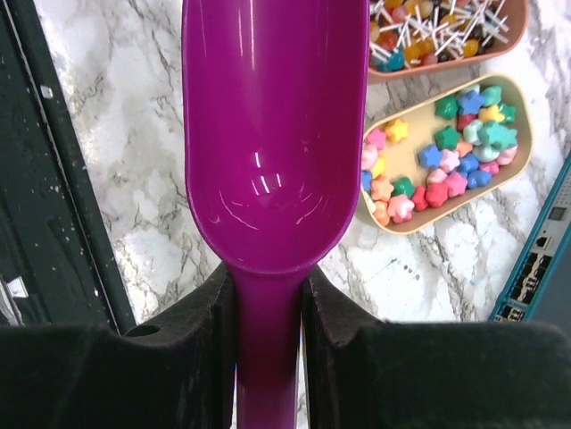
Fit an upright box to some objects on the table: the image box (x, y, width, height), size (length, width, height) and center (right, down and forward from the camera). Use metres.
1. beige oval bowl: [360, 74, 173, 161]; [0.179, 0.106, 0.042]; [0.149, -0.057, 0.334] m

